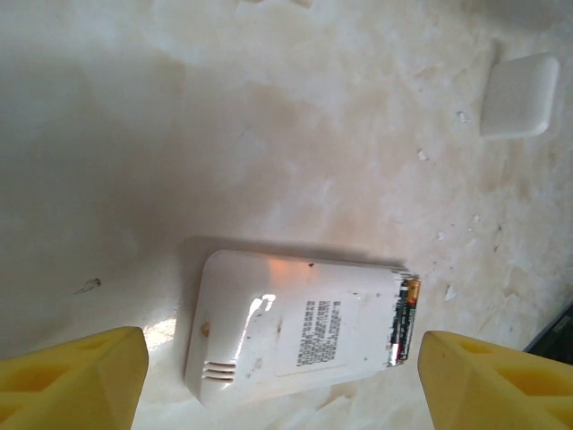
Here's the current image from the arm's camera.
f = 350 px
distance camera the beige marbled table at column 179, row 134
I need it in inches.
4.7 inches.
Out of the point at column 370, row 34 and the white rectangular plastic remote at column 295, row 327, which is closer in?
The white rectangular plastic remote at column 295, row 327.
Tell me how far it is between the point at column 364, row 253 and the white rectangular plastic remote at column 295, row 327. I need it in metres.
0.065 metres.
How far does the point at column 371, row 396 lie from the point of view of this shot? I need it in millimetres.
193 millimetres.
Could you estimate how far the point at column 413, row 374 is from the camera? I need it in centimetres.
21.6 centimetres.
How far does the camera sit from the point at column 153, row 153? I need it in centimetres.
11.4 centimetres.
